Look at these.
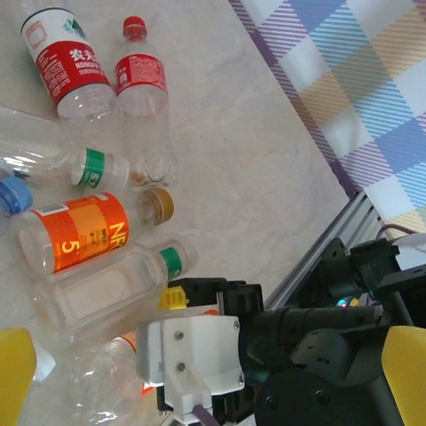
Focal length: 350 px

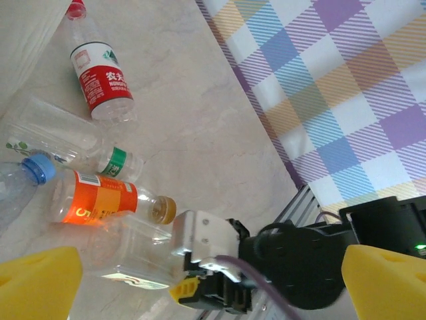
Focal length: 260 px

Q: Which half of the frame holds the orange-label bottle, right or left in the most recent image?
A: left
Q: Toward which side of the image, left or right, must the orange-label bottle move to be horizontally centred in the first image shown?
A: right
